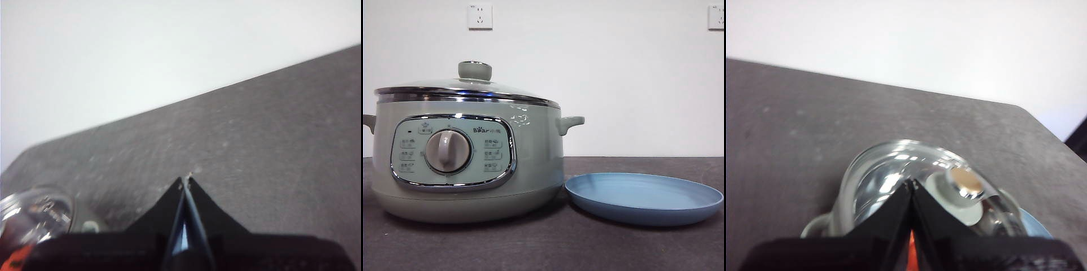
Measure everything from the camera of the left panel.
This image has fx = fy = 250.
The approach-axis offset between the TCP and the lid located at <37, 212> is 25 centimeters.
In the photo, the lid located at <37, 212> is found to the left of the gripper.
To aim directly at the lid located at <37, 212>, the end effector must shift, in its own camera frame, down.
